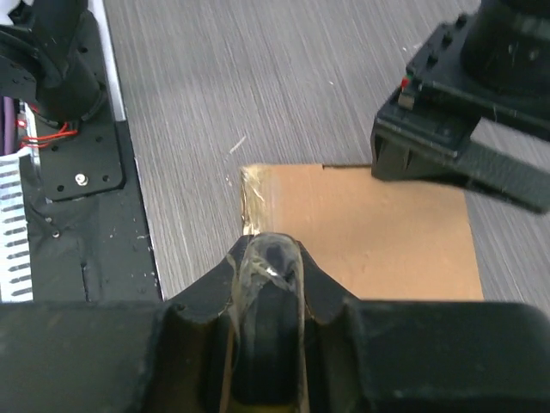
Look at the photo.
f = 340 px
Say which is more distant from the camera: the surface at column 360, row 239 or the surface at column 536, row 152.
the surface at column 536, row 152
Which is more close to camera, the surface at column 39, row 171 or the surface at column 243, row 192?
the surface at column 243, row 192
Using depth, how far is the surface at column 315, row 247 from the surface at column 536, row 152? Answer in cm.
29.6 centimeters
